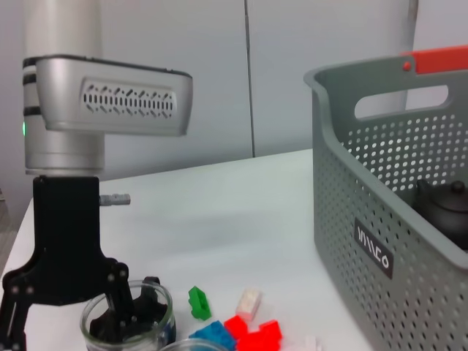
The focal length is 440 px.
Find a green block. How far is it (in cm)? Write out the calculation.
Pixel: (197, 297)
Endpoints: (193, 287), (203, 320)
Size in pixels = √((203 − 193)² + (320 − 287)²) = 34 px
Real size ≈ 3.2 cm
Depth = focal length × real size ÷ size in pixels = 440 × 3.2 ÷ 34 = 41.4 cm
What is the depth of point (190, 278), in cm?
47.7
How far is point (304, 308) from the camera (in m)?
0.426
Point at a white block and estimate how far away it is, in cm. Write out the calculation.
Pixel: (249, 303)
Endpoints: (239, 300), (258, 307)
Size in pixels = √((258 − 239)² + (307 − 300)²) = 20 px
Real size ≈ 1.9 cm
Depth = focal length × real size ÷ size in pixels = 440 × 1.9 ÷ 20 = 41.8 cm
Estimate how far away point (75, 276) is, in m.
0.320
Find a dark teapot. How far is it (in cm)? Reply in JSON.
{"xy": [442, 204], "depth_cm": 47.0}
